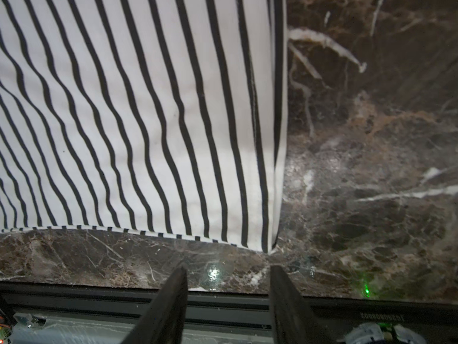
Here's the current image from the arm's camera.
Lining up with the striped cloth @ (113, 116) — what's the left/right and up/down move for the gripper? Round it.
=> Left 0.09 meters and up 0.05 meters
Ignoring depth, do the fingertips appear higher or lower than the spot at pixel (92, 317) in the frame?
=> Higher
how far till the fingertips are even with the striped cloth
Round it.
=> About 0.10 meters
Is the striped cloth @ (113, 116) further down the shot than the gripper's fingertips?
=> No
